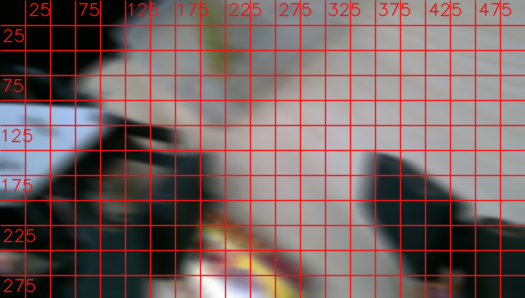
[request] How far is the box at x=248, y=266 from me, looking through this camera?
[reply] 0.174 m
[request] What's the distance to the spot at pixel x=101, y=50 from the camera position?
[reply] 0.850 m
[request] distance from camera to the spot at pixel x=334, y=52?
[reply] 0.301 m
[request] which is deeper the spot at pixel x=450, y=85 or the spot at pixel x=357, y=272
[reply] the spot at pixel x=450, y=85
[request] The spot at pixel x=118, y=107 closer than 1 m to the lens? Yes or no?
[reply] yes
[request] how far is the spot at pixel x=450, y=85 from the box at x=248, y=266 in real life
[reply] 0.220 m
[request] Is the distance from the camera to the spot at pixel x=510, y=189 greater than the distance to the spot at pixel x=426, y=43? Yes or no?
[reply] no
